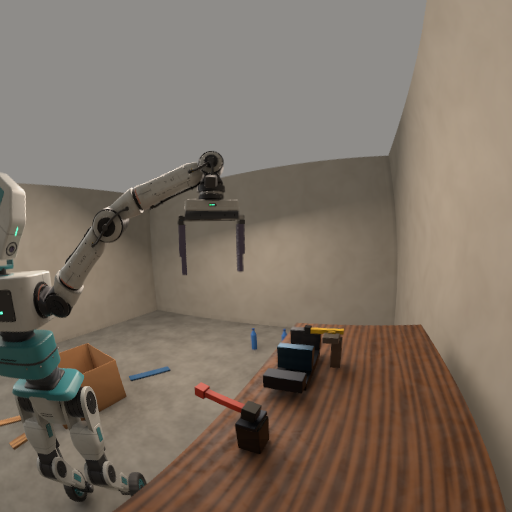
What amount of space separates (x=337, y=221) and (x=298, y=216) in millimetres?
552

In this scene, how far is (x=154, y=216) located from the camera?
14.367 feet

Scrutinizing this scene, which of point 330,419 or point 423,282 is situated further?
point 423,282

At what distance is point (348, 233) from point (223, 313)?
2381mm

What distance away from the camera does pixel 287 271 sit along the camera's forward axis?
333.0cm

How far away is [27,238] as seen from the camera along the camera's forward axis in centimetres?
215.6

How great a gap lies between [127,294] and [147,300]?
52.5 centimetres

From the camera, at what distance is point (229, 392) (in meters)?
1.828

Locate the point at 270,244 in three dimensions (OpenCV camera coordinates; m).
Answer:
(0.212, -0.168, 3.405)

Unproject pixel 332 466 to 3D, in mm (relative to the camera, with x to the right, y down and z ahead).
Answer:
(170, 469, 349)

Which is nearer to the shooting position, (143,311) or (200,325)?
(200,325)

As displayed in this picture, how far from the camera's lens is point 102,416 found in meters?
1.288

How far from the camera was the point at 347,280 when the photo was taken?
298.3 centimetres

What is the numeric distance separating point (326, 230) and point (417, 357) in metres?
2.457

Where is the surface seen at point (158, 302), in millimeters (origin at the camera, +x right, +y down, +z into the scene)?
(-2044, 975, 4533)

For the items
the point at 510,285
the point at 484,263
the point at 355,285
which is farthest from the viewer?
the point at 355,285

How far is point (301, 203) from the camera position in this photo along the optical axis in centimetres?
316.1

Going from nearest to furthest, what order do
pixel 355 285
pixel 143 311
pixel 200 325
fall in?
pixel 355 285 < pixel 200 325 < pixel 143 311

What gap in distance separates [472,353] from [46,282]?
165.5 centimetres

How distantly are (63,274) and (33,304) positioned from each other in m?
0.156

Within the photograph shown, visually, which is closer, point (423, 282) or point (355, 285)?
point (423, 282)

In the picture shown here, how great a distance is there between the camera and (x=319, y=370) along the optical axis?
0.793 metres

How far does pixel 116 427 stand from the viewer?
120.6 cm
